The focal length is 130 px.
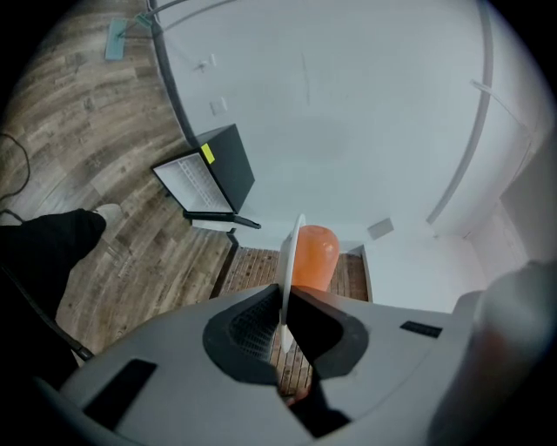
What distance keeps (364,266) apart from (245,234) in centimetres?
122.5

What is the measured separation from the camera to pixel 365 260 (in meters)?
1.054

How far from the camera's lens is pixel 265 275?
1.234 m

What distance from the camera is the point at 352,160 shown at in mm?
726

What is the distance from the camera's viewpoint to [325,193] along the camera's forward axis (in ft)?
3.144

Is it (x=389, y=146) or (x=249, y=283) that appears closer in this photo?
(x=389, y=146)

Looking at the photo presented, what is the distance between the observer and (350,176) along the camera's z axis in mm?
809

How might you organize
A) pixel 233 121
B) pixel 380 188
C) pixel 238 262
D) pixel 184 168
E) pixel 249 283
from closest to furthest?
1. pixel 184 168
2. pixel 233 121
3. pixel 380 188
4. pixel 249 283
5. pixel 238 262

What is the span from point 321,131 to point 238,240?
1335 millimetres

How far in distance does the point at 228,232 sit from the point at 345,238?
1214 millimetres

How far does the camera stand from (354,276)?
107.6 centimetres

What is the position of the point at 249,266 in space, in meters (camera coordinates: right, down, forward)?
(-0.322, 0.464, 1.332)

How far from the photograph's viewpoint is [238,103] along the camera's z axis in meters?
0.579

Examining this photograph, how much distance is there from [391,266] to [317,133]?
1188 mm

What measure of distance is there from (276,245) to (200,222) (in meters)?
0.777

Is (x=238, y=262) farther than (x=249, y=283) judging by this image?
Yes

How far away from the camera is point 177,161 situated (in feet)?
1.674

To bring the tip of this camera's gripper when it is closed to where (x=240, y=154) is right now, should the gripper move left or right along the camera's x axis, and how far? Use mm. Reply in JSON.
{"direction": "left", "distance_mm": 248}

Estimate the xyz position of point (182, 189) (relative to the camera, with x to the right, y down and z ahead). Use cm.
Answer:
(-68.1, -23.1, 78.2)

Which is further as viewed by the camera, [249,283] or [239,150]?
[249,283]

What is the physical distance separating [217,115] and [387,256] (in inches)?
67.09

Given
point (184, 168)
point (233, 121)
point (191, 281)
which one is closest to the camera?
point (184, 168)

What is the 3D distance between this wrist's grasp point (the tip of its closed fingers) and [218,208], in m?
0.798

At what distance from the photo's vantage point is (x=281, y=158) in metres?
0.811

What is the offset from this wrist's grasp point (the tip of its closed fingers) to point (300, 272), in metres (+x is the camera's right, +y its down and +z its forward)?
(0.011, -0.008, 0.004)

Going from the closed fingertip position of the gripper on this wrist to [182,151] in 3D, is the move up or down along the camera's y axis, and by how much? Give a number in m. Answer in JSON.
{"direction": "up", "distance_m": 0.398}

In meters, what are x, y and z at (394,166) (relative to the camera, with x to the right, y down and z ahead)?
(0.764, -0.370, 0.669)
